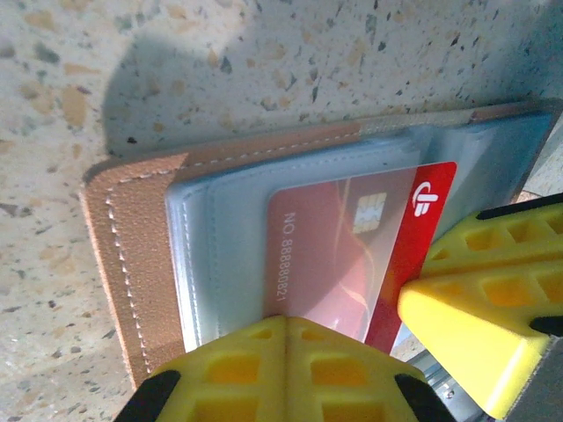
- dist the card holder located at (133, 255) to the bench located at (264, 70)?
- about 0.042 m
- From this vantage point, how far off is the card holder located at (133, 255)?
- about 0.064 m
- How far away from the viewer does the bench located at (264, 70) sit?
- about 0.063 m
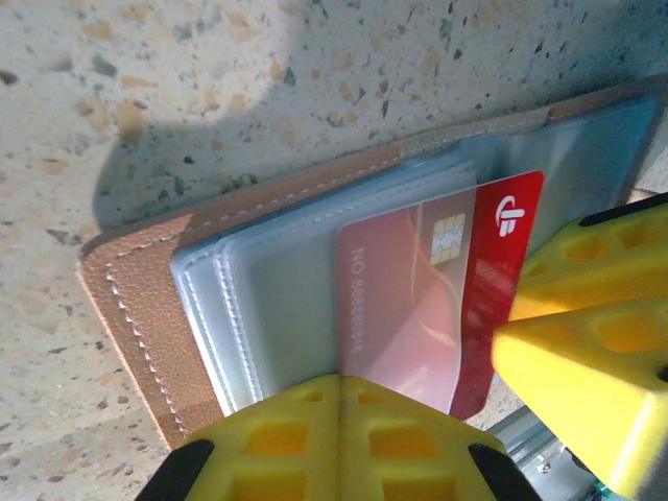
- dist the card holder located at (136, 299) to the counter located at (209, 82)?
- about 0.035 m
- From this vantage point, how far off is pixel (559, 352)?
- about 0.087 m
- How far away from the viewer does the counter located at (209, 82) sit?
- about 0.058 m
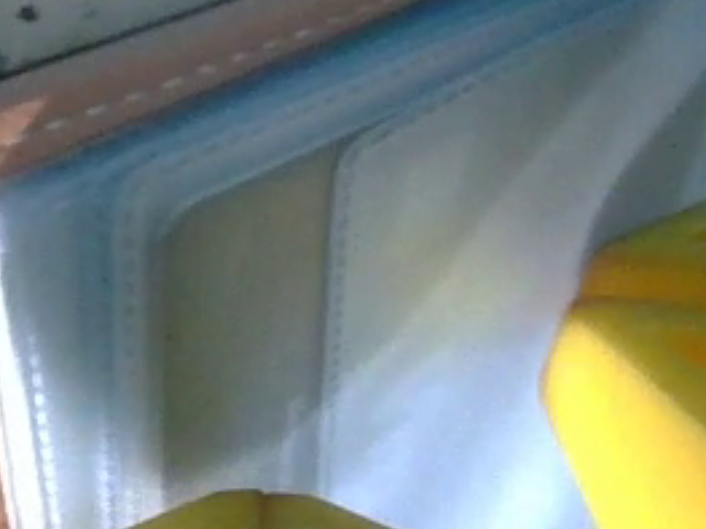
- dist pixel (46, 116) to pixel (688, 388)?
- about 0.063 m
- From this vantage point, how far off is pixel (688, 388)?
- about 0.099 m
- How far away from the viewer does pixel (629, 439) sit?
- about 0.106 m
